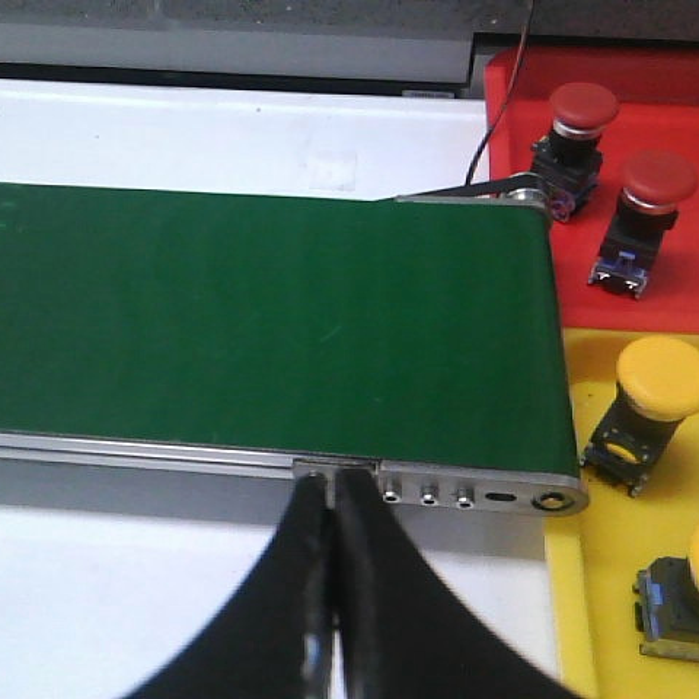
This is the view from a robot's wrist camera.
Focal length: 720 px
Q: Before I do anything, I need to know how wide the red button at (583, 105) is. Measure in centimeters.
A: 3.6
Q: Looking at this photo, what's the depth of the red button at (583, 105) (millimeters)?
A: 398
